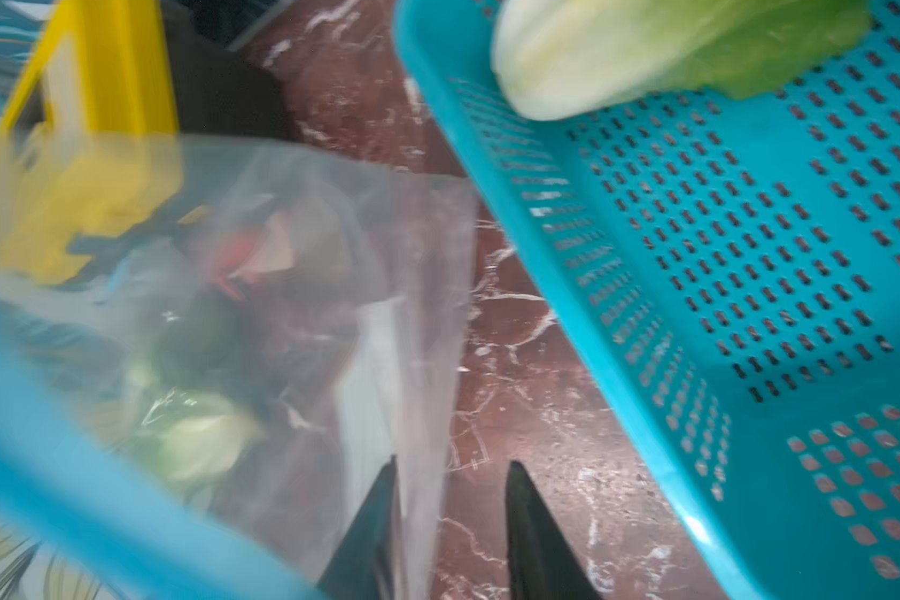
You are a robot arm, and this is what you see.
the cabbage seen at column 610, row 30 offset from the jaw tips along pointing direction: 16.1 centimetres
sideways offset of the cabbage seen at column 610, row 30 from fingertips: right: 8.3 centimetres
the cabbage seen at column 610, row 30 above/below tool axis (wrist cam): up: 11.0 centimetres
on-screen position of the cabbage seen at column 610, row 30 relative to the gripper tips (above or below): above
